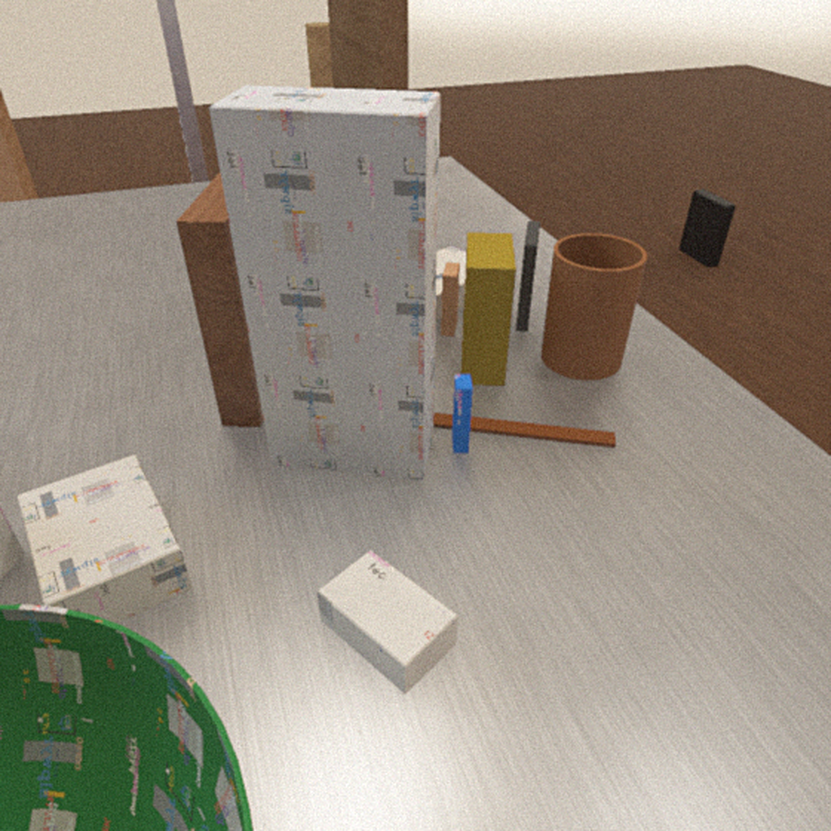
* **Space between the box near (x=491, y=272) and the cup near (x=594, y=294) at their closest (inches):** 1.1 inches
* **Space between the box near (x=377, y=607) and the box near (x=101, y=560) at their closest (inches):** 2.8 inches
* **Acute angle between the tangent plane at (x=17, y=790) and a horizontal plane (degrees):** 51°
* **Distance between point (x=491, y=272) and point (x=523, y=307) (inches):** 4.4 inches
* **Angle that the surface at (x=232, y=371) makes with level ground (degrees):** 90°
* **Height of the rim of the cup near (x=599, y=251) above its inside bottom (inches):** 3.4 inches
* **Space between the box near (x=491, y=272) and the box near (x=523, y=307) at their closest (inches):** 1.0 inches
